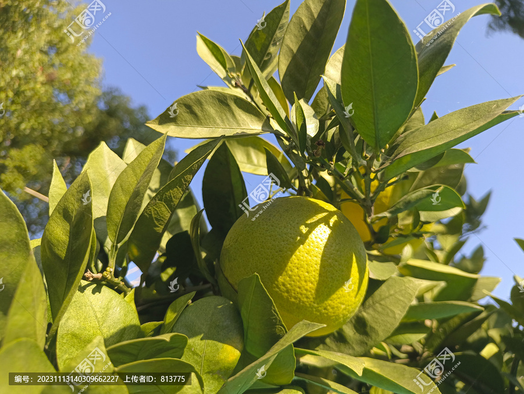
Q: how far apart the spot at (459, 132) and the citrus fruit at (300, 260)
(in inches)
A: 4.1 inches
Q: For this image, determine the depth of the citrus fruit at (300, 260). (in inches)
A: 9.9 inches
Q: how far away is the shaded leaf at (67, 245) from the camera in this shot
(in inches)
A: 9.0 inches
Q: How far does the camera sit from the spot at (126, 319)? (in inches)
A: 9.3 inches
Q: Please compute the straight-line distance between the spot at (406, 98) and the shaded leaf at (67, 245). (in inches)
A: 7.3 inches
